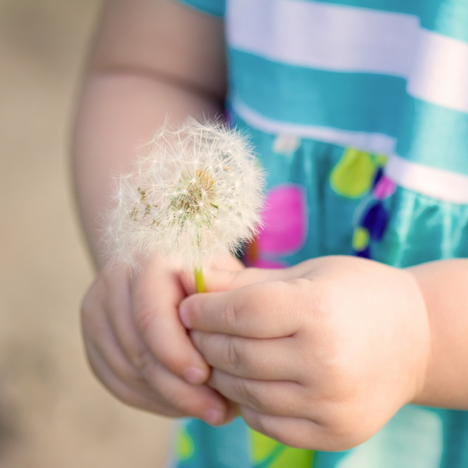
the white seed puff at <188, 197> how wide
Use inches.
1.9 inches
How far away does the white seed puff at <188, 197> sit from the point where this was shot in inches?
8.4 inches
